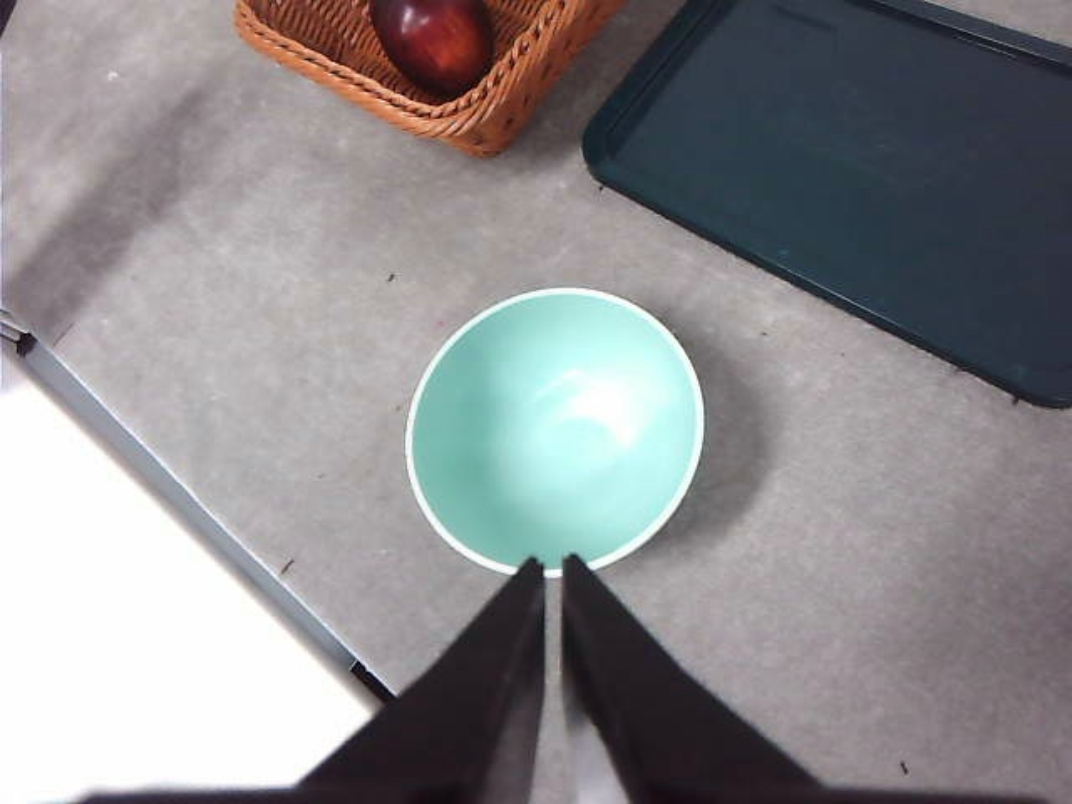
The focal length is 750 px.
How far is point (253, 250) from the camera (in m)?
0.439
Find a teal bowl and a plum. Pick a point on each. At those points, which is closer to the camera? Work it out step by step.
Teal bowl: pixel (553, 427), depth ≈ 34.7 cm
Plum: pixel (432, 37), depth ≈ 39.0 cm
Compare the depths: 34.7 < 39.0
Closer: teal bowl
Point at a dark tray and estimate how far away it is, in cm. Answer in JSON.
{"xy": [838, 168], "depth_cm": 36.1}
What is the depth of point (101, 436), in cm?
41.9
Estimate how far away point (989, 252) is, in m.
0.328
